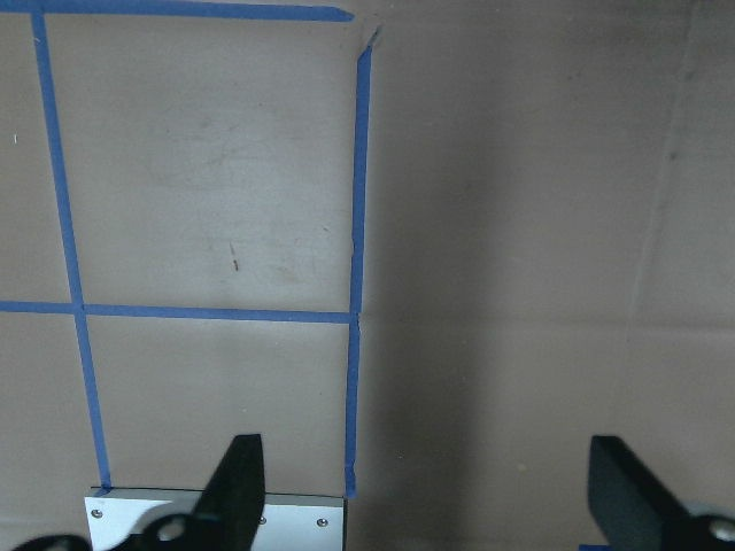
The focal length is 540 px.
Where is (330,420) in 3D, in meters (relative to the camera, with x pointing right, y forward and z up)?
(-0.044, 0.498, -0.136)

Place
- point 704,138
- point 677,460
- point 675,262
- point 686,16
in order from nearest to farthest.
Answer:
point 686,16 < point 704,138 < point 675,262 < point 677,460

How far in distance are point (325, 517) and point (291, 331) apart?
194 millimetres

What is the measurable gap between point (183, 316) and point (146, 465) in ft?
0.544

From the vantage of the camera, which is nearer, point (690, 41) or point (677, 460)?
point (690, 41)

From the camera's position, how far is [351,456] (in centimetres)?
51.1

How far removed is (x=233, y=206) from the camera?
434mm

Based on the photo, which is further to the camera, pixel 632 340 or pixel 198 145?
pixel 632 340

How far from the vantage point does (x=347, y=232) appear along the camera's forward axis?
0.440 meters

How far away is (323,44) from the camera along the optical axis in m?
0.394

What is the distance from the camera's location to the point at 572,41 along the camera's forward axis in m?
0.393

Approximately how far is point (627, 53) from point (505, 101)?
0.308 ft

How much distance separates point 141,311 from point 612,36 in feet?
1.426

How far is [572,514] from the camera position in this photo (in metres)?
0.534

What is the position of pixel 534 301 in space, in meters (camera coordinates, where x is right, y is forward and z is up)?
(0.135, 0.460, -0.023)

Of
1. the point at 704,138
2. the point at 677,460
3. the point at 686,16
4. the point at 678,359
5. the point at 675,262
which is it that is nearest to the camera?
the point at 686,16

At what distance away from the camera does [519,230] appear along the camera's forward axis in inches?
17.30

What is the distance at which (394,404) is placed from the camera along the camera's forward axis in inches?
19.40

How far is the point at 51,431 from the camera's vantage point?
19.83 inches

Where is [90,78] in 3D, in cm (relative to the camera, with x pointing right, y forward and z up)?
(-21.6, 40.2, 14.7)

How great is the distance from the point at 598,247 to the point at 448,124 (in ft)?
0.531

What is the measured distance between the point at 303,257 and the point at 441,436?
0.214 meters
